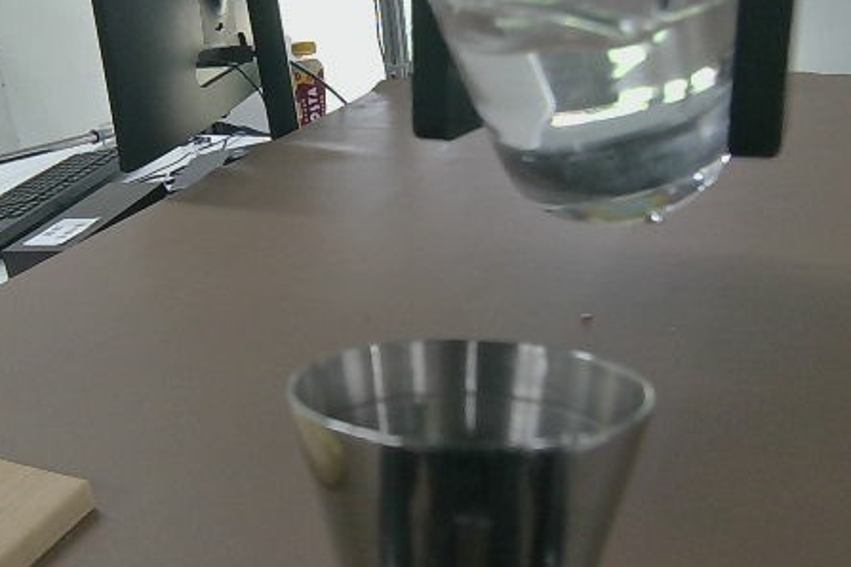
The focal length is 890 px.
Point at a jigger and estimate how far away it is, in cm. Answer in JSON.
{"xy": [469, 463], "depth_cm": 9.5}
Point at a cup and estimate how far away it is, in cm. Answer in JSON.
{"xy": [587, 12], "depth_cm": 12.3}
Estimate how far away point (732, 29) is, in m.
0.13
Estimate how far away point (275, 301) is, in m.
0.66
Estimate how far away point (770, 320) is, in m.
0.56
